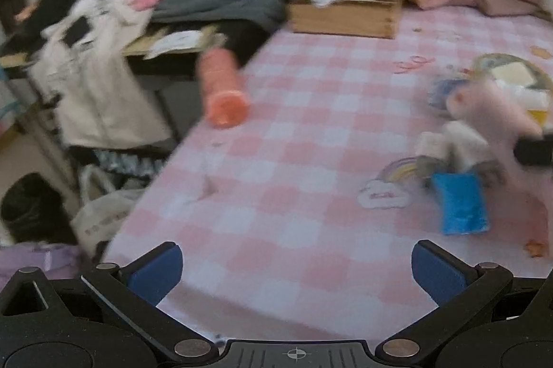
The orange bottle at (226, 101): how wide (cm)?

4.1

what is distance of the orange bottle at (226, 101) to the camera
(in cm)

32.5

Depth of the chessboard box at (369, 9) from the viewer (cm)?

42.2

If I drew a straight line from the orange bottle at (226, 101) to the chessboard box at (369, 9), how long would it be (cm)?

23.1

